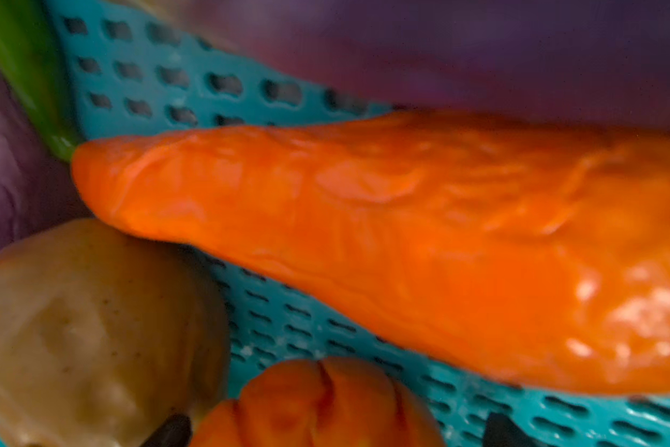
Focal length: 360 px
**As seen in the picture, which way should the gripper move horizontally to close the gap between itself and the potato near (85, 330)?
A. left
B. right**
A

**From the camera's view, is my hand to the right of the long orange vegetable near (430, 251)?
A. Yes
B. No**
B

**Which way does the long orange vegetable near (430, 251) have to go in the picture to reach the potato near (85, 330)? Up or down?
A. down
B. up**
A

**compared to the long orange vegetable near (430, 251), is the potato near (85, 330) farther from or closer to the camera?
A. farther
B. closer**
A

